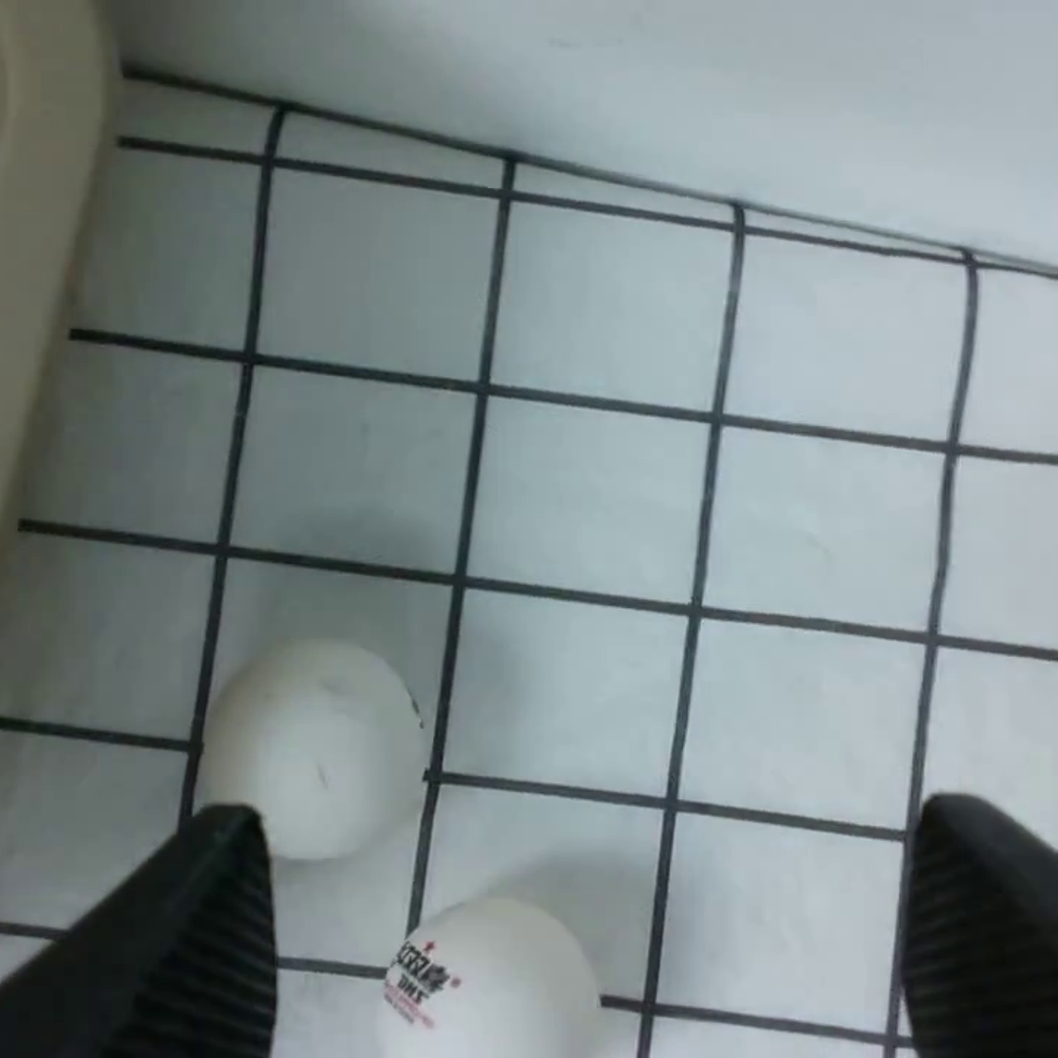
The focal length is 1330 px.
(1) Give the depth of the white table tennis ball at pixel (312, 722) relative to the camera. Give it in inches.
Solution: 9.0 inches
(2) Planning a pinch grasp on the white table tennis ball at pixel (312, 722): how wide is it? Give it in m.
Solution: 0.039 meters
